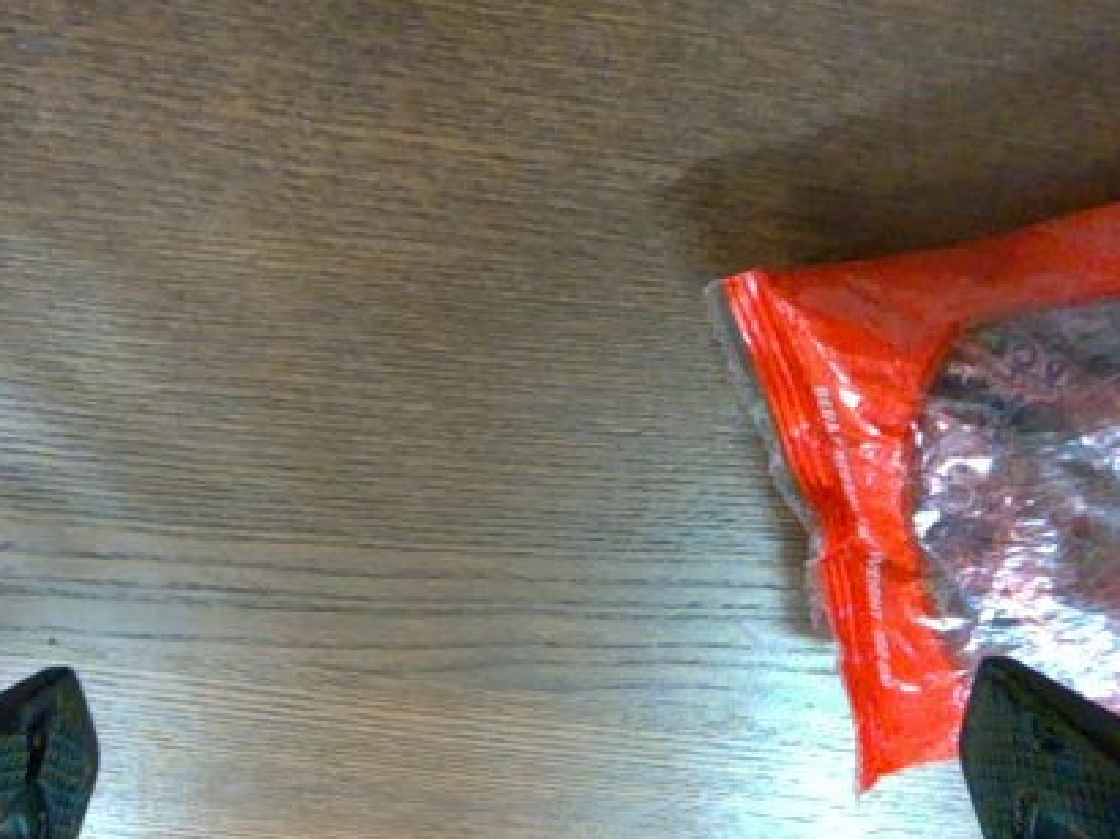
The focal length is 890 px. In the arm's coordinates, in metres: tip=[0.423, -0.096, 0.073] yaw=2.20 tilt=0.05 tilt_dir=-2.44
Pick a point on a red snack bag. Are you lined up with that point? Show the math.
Red snack bag: pixel (1083, 400)
Where the gripper would land: (532, 406)
Offset right in the picture ~ 0.086 m
Offset up in the picture ~ 0.014 m
Picture right, in the arm's axes = (cos(yaw), sin(yaw)) = (cos(2.20), sin(2.20)) = (-0.589, 0.808)
Picture up, in the arm's axes = (-sin(yaw), cos(yaw)) = (-0.808, -0.589)
Move = offset right * picture right + offset up * picture up = 0.086 * (-0.589, 0.808) + 0.014 * (-0.808, -0.589) = (-0.062, 0.061) m
Goal = tip + move = (0.423, -0.096) + (-0.062, 0.061) = (0.361, -0.035) m
Length of the move = sqrt((-0.062)**2 + 0.061**2) = 0.087 m
Lined up (within 0.02 m)? 0.087 >= 0.02, so no
